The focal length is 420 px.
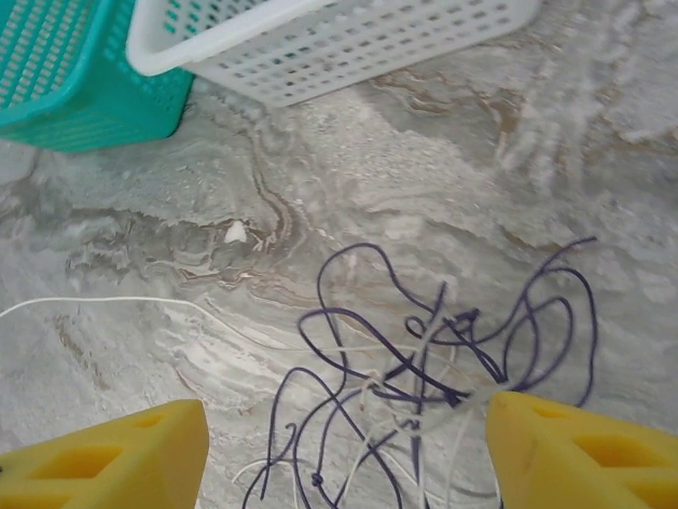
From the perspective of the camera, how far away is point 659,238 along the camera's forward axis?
185mm

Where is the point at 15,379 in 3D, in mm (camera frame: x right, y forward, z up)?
(-312, 403, -120)

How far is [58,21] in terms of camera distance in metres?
0.488

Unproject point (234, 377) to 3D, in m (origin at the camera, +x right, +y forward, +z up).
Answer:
(-0.069, 0.276, -0.081)

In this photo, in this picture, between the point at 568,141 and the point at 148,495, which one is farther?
the point at 568,141

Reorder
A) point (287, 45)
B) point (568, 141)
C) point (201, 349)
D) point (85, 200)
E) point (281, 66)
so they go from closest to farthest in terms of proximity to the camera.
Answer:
point (568, 141) → point (287, 45) → point (281, 66) → point (201, 349) → point (85, 200)

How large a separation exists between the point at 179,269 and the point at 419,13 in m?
0.247

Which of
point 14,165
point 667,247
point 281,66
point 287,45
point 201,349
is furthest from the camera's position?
point 14,165

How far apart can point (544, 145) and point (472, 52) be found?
0.083 metres

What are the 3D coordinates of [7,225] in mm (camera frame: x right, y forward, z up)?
(-409, 515, 35)

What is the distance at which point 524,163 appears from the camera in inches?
8.85

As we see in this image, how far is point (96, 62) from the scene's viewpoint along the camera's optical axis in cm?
29.6

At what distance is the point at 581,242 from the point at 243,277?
0.690 feet

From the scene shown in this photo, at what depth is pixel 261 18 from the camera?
7.90 inches

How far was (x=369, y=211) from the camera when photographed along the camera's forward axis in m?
0.264

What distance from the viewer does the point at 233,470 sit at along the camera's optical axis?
255mm

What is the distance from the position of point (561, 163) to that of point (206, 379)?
0.255 metres

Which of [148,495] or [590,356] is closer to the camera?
[148,495]

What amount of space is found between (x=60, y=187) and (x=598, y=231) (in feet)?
1.721

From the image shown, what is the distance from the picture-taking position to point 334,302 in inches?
10.09

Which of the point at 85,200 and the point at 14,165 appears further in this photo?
the point at 14,165

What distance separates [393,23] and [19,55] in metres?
0.455

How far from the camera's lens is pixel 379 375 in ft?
0.749
